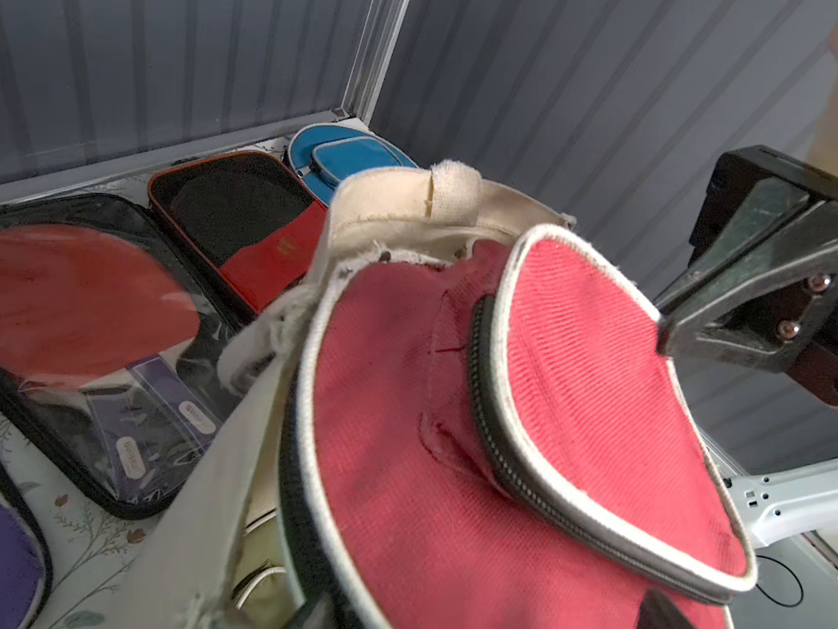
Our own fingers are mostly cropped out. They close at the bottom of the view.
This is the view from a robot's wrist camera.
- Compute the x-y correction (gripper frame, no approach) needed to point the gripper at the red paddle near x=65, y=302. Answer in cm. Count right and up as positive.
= [-34.6, -3.1]
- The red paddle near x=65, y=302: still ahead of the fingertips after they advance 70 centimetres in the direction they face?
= nope
